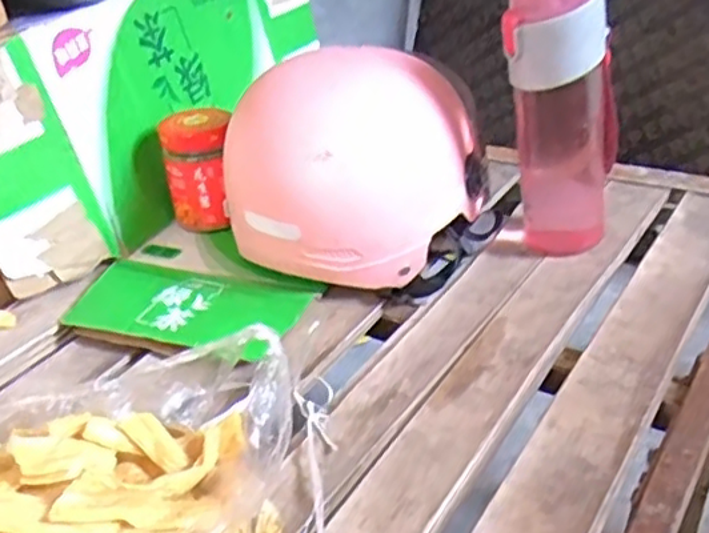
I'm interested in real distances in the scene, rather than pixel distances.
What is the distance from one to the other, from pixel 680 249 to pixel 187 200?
44.7 centimetres

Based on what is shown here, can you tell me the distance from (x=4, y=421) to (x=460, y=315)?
0.331 meters

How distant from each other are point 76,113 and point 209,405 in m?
0.301

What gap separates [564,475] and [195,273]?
0.366 m

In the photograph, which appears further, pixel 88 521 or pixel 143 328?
pixel 143 328

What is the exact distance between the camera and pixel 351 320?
61.1cm

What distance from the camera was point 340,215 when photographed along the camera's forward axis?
0.580 meters

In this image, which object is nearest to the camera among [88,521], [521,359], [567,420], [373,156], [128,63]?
[88,521]

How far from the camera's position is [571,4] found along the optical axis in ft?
1.814

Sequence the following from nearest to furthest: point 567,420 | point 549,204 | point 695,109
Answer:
point 567,420, point 549,204, point 695,109

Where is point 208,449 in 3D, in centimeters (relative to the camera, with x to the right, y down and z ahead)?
(-7.9, 10.0, 40.6)

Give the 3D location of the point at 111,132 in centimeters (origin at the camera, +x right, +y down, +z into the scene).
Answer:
(-22.8, -12.5, 70.0)

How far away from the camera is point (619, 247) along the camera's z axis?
0.647m

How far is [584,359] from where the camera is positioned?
0.528m

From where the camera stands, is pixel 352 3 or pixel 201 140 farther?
pixel 352 3

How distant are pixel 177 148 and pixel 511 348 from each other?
13.95 inches

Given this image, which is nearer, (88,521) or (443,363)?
(88,521)

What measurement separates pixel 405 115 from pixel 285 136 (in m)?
0.097

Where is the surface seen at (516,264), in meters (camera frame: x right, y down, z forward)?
(0.140, -0.002, 0.646)

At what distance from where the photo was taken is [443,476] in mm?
446

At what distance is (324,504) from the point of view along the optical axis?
1.441 ft

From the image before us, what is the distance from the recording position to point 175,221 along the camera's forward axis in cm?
74.6

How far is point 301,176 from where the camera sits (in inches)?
22.29
